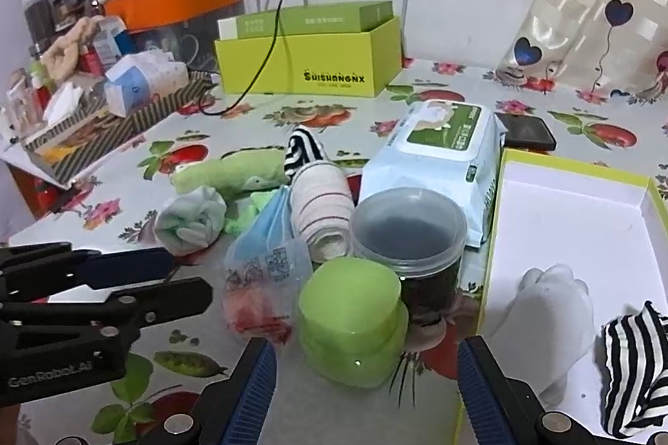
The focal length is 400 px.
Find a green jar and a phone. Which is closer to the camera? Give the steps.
Green jar: at (352, 320), depth ≈ 18.2 cm
Phone: at (526, 130), depth ≈ 42.4 cm
Depths: 18.2 < 42.4
Closer: green jar
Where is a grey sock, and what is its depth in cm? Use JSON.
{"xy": [545, 313], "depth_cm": 19.2}
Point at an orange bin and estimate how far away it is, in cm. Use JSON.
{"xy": [171, 4], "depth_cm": 56.1}
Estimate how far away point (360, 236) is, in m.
0.228
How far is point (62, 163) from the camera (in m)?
0.437
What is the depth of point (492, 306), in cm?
25.0
